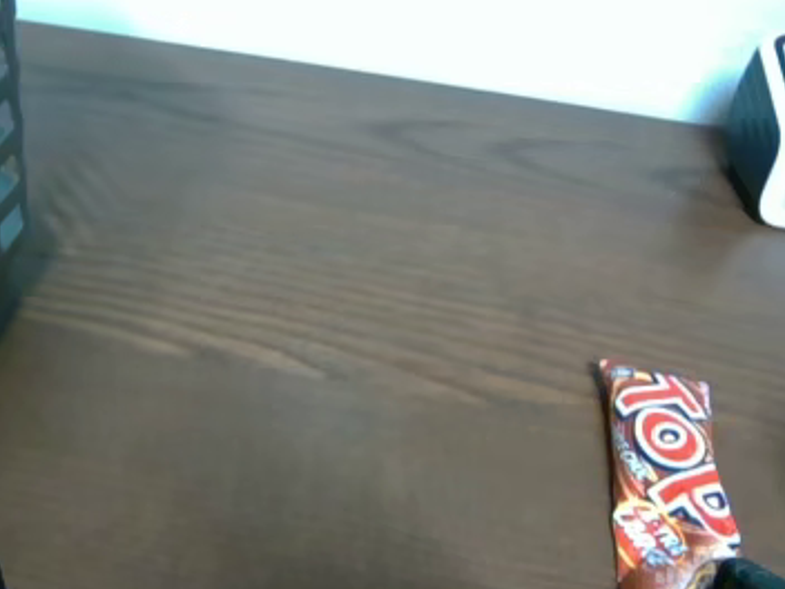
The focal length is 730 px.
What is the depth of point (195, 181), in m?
0.434
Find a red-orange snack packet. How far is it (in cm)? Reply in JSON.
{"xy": [672, 523], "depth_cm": 26.9}
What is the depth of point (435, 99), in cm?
55.4
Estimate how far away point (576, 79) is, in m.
0.563
